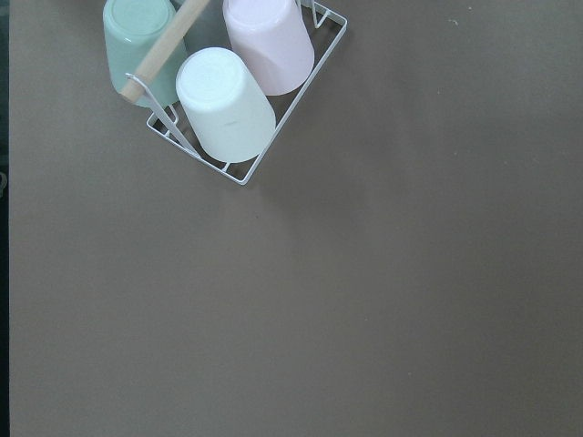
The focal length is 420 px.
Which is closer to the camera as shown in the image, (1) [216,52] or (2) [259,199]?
(1) [216,52]

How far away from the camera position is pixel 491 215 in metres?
0.464

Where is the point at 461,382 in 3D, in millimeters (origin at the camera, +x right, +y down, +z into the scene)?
(175, 168, 437)

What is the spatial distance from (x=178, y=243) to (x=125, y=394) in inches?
6.62

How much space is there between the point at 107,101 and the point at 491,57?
453 millimetres

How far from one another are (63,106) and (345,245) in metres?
0.371

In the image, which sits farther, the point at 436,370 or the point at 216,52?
the point at 436,370

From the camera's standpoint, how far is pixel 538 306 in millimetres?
446

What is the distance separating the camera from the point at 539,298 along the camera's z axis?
448mm

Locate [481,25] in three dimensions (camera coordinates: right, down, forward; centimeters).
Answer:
(22.4, -23.2, 50.0)

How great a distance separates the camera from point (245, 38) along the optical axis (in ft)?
1.125

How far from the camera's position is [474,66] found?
19.35 inches

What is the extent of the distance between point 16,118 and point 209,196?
25.4 centimetres

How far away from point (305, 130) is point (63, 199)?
0.947ft

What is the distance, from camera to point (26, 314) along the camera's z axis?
0.465 meters

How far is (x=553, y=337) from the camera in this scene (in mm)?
441

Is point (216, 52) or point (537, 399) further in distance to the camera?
point (537, 399)

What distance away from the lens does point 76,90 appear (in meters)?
0.505

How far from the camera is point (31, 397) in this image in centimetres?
45.1

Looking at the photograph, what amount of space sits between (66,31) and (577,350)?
68.6 centimetres

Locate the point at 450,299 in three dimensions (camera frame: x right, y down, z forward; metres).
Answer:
(0.169, 0.084, 0.451)
